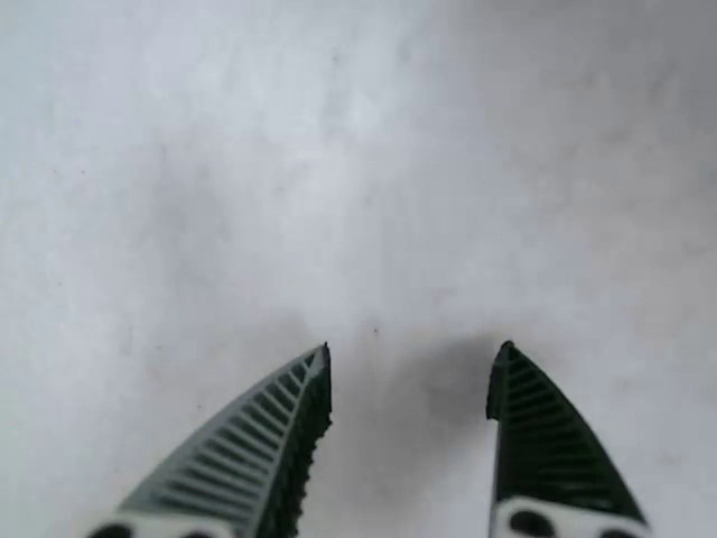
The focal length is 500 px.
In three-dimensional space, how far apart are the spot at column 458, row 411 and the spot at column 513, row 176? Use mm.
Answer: ~69 mm
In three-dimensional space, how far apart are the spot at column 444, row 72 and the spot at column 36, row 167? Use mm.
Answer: ~170 mm
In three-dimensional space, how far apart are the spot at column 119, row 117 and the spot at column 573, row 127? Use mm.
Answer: ~164 mm
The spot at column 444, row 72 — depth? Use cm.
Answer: ~15.5 cm
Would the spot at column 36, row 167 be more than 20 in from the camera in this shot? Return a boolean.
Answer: false
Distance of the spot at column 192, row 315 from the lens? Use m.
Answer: ~0.177 m
